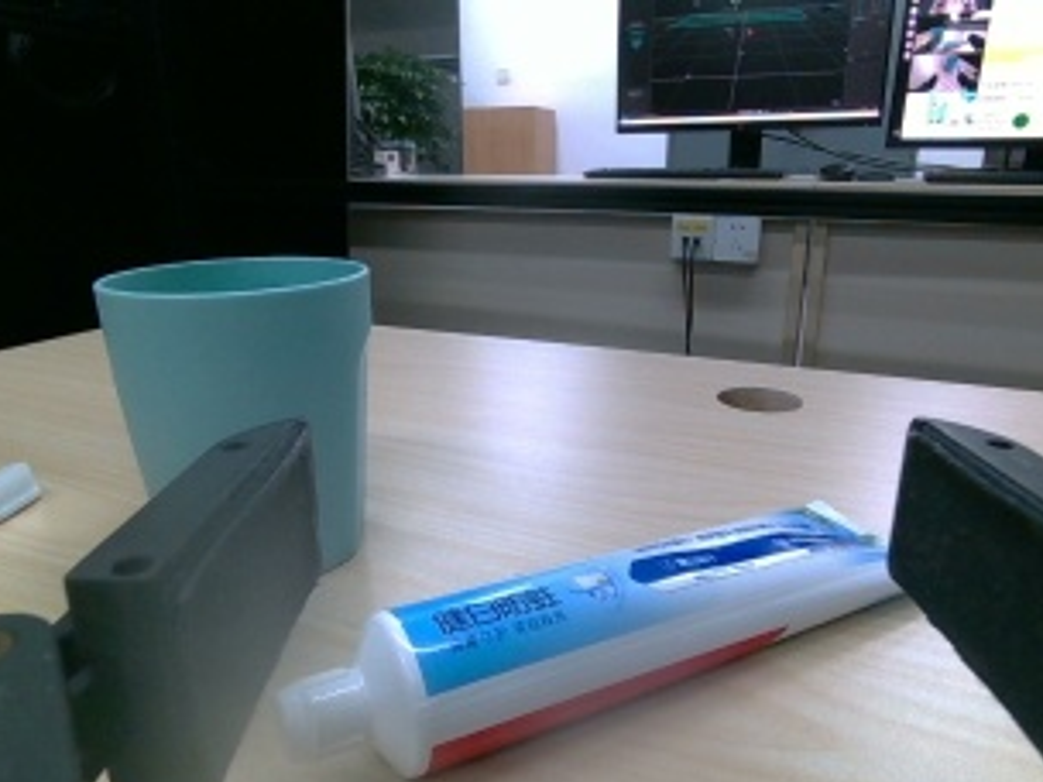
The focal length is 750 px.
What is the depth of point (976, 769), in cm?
17.5
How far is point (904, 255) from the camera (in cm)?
133.0
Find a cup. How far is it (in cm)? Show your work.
Position in the image: (235, 334)
Edges: (125, 413), (365, 413)
Size in pixels = 365 - 125 = 240 px
Actual size ≈ 7.3 cm
Distance from the camera = focal length × actual size / size in pixels = 750 × 7.3 / 240 = 22.8 cm
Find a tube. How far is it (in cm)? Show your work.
Position in the image: (495, 660)
Edges: (559, 566), (606, 706)
Size in pixels = √((606 - 559)² + (706 - 566)²) = 148 px
Actual size ≈ 3.6 cm
Distance from the camera = focal length × actual size / size in pixels = 750 × 3.6 / 148 = 18.2 cm
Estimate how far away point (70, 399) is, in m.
0.450
